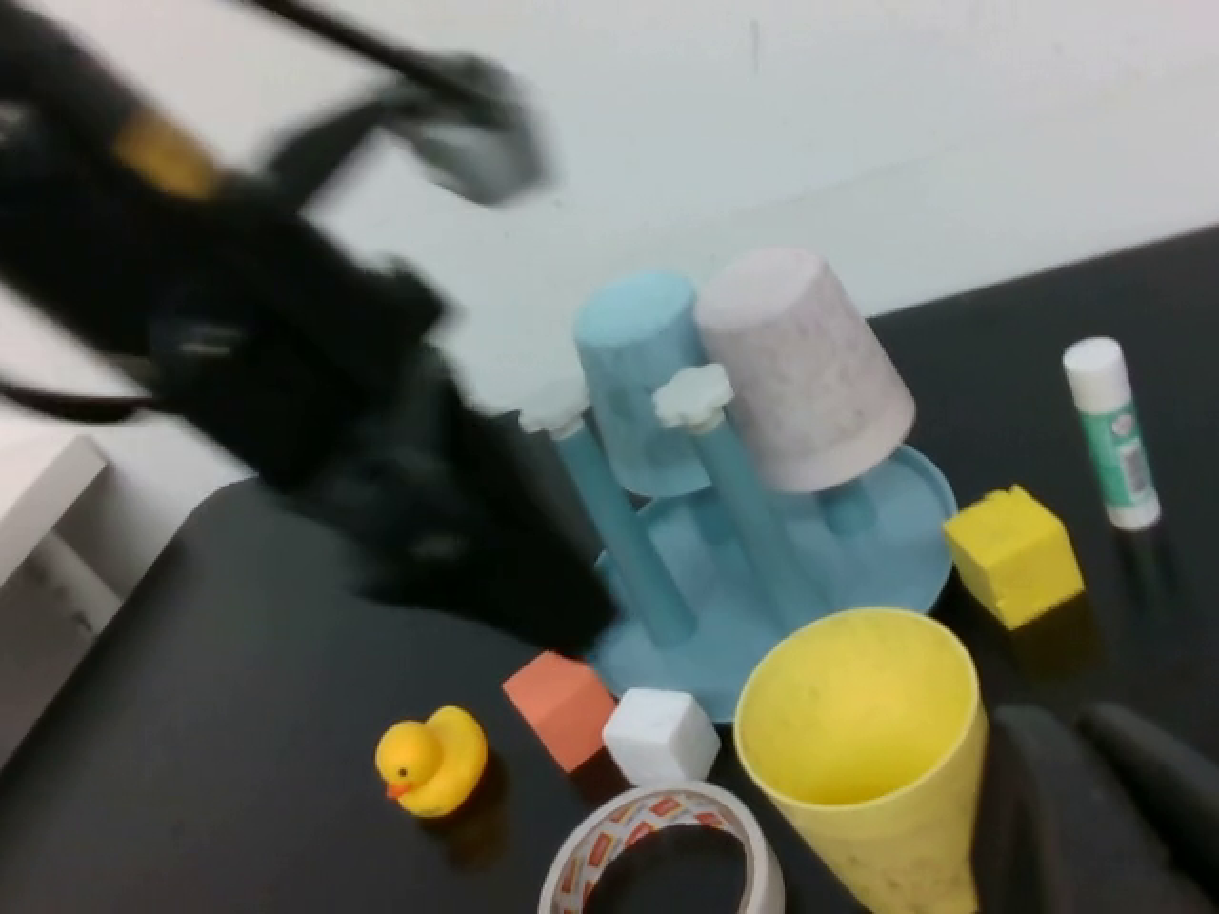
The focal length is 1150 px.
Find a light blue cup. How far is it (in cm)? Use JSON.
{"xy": [644, 372], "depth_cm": 43.3}
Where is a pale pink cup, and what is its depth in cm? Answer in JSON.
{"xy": [800, 372], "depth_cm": 41.8}
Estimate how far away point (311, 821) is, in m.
0.505
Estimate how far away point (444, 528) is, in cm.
25.7
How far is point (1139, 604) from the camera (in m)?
0.400
